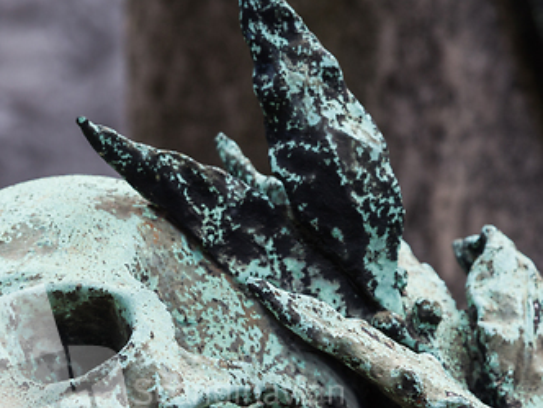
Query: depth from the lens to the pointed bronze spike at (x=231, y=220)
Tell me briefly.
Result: About 65.6 cm from the camera.
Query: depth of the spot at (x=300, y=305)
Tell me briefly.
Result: About 61.7 cm from the camera.
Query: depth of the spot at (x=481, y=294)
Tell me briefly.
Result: About 67.7 cm from the camera.
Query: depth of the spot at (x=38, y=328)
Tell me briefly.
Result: About 63.0 cm from the camera.
